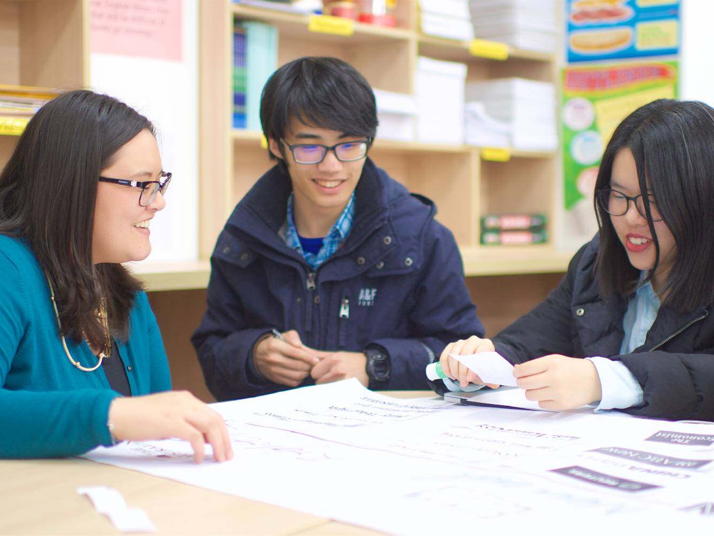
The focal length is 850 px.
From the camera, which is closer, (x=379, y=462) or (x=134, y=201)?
(x=379, y=462)

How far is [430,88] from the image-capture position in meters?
3.17

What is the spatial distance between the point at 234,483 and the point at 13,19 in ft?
6.32

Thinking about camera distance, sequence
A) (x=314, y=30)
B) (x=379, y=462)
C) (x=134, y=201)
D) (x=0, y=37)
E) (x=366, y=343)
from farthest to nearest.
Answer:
(x=314, y=30) > (x=0, y=37) > (x=366, y=343) > (x=134, y=201) > (x=379, y=462)

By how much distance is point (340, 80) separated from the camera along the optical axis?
5.81ft

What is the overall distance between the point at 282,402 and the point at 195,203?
1538mm

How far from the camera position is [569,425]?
111 centimetres

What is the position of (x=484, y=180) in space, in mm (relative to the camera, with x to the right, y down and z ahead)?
(572, -391, 3836)

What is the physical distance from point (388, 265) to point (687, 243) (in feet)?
2.17

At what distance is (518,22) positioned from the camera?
3427mm

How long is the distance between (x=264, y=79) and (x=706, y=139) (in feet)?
5.35

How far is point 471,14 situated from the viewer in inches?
139

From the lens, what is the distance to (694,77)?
3.39 meters

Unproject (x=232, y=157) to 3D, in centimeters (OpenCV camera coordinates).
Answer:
(-40, -35, 270)

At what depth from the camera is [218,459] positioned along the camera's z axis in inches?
36.3

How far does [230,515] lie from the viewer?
2.49 feet

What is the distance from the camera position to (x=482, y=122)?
3378 mm

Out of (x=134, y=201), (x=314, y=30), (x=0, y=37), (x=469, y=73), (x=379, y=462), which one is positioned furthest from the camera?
(x=469, y=73)

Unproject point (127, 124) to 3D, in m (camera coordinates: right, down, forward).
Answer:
(-0.34, -0.21, 1.25)

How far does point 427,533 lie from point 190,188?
2091mm

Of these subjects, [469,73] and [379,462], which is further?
[469,73]

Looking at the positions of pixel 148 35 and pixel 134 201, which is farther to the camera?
pixel 148 35

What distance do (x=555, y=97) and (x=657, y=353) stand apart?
8.56ft
